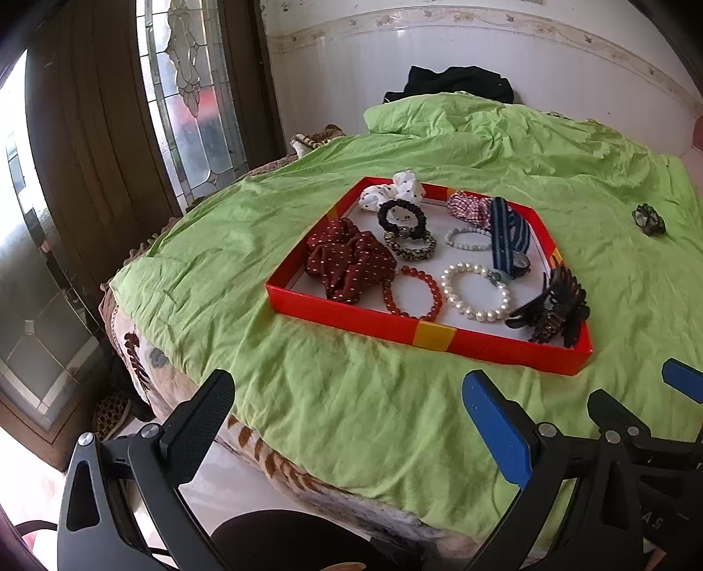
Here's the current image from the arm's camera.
(1) Order the pale floor located at 207,488 and the dark red dotted scrunchie located at 349,262 by distance to the camera: which is closest?
Solution: The dark red dotted scrunchie.
(2) Compute the depth of the shallow red tray located at 422,332 in camera coordinates.
Solution: About 17.7 cm.
(3) Quick one: point 272,113 or point 172,293, which is farther out from the camera?
Solution: Point 272,113.
